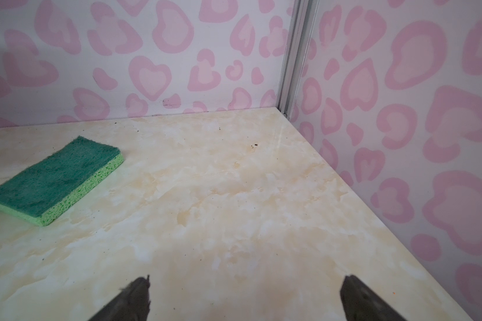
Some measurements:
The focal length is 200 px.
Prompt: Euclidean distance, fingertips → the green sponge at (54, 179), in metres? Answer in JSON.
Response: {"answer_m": 0.264}

